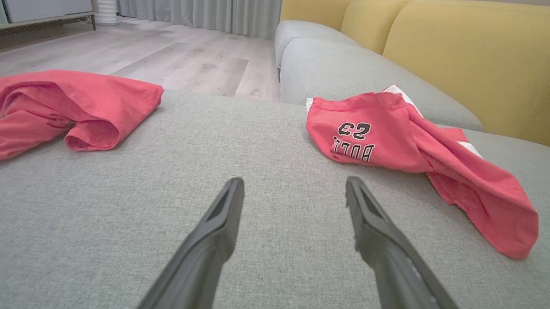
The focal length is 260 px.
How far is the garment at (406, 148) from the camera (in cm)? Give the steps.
True span ~ 27.2 cm
Endpoints: (314, 98), (537, 221)
Apparent span = sqrt((537 - 314)**2 + (221 - 98)**2) = 255 px
Distance from the camera = focal length * true span / apparent span = 260 * 27.2 / 255 = 27.7 cm
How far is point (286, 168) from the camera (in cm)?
28.3
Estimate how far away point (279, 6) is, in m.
3.346
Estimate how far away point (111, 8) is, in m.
2.606
